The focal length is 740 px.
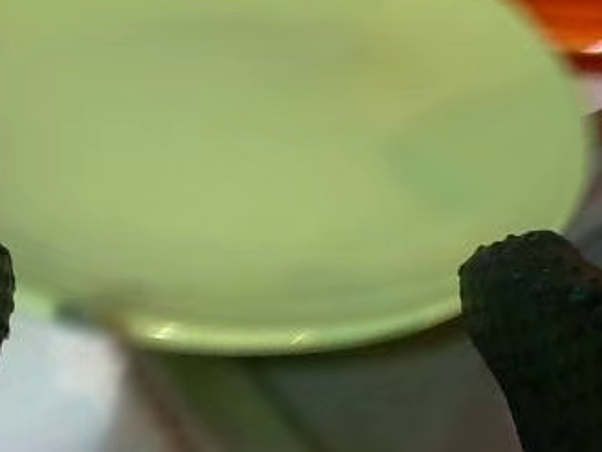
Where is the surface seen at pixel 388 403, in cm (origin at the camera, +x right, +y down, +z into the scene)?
(1.7, 3.5, 15.1)

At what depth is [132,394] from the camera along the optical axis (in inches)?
6.05

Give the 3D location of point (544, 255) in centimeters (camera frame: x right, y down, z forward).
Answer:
(3.0, 0.4, 9.5)

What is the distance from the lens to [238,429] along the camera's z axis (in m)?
0.146

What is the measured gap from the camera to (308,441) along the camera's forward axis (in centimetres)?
14.4

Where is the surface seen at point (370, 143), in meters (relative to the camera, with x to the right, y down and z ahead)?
(0.019, -0.024, 0.212)

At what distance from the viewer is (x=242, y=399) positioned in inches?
5.99

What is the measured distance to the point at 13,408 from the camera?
15.2cm

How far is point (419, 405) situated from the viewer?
0.494 feet

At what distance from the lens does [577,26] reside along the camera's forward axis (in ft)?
0.923

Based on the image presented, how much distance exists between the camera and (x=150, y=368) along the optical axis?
15.8 centimetres

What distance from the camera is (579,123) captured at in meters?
0.208
